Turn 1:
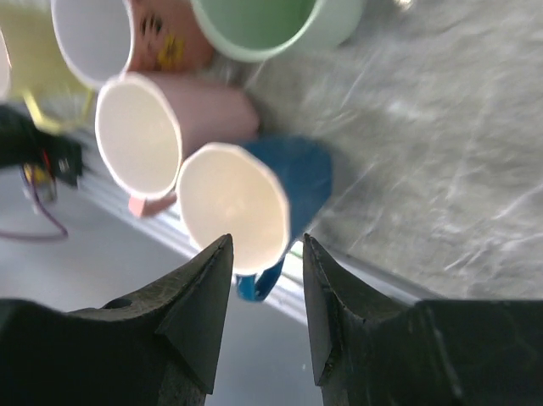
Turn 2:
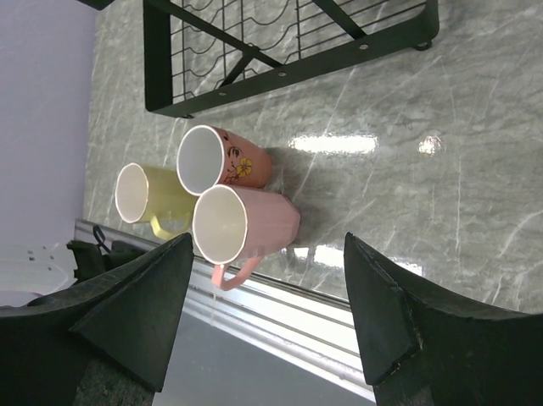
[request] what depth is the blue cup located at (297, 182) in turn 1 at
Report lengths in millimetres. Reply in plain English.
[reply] It's roughly 199 millimeters from the lens.
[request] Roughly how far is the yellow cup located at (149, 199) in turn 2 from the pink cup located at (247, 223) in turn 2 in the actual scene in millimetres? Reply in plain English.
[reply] About 174 millimeters, straight-line.
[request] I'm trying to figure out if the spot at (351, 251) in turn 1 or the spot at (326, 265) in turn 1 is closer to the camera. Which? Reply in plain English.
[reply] I'd say the spot at (326, 265) in turn 1.
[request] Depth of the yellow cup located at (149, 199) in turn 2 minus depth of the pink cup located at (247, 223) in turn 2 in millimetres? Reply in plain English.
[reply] Just about 106 millimeters.
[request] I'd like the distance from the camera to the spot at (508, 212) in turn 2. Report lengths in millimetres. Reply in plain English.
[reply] Depth: 289 millimeters.
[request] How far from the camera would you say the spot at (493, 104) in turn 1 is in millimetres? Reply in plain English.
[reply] The depth is 215 millimeters.
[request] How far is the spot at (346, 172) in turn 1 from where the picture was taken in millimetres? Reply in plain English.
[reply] The spot at (346, 172) in turn 1 sits about 277 millimeters away.
